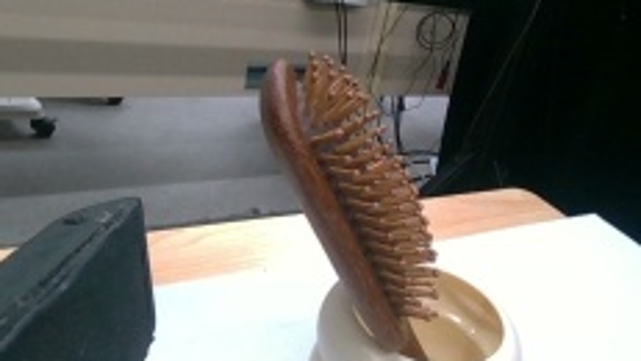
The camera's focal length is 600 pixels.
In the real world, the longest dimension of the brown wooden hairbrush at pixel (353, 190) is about 0.105 m.
